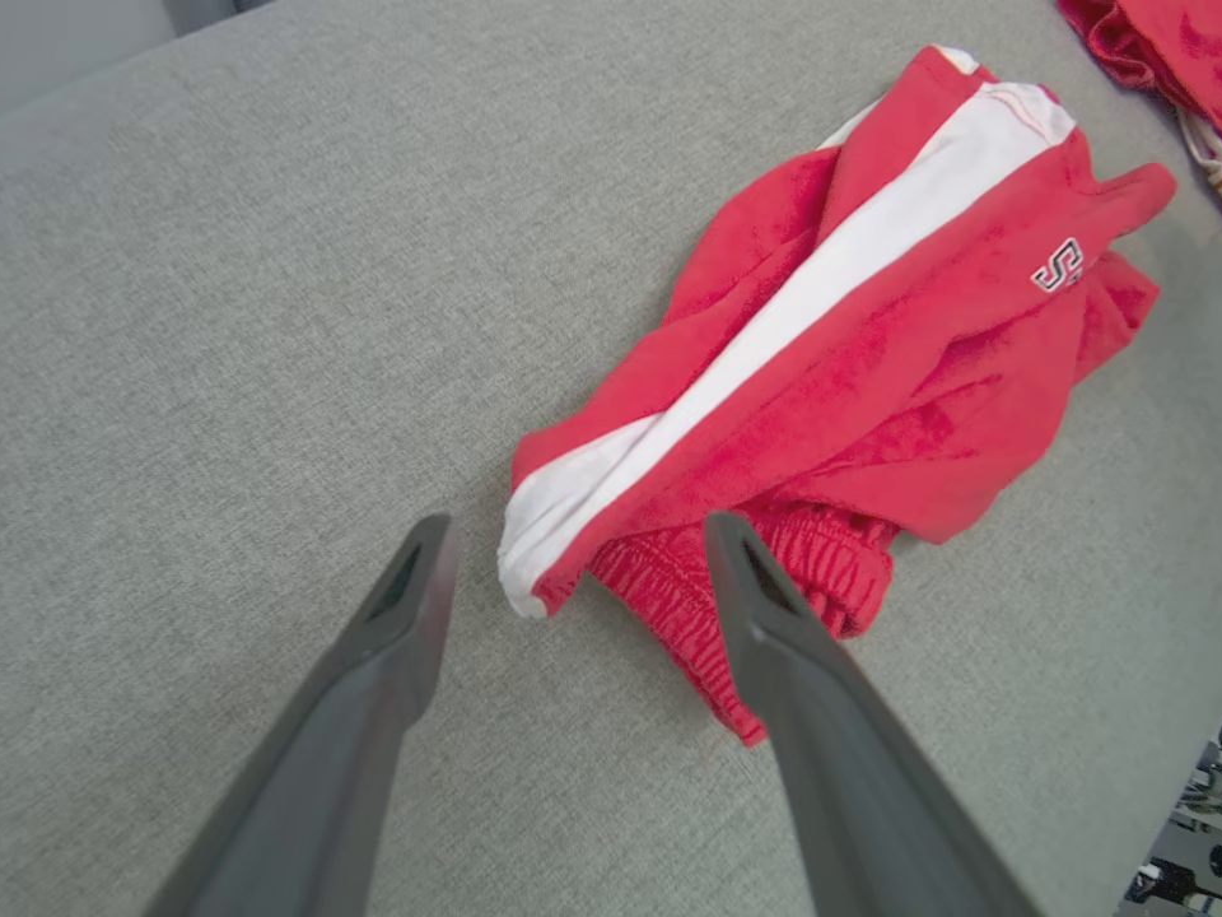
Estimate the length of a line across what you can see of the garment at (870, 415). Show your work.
Real size ≈ 12.2 cm
Opposite edges: (689, 259), (983, 513)
Size in the image = √((983 − 689)² + (513 − 259)²) = 389 px
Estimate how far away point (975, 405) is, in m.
0.19
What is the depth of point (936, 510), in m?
0.18
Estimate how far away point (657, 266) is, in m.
0.22
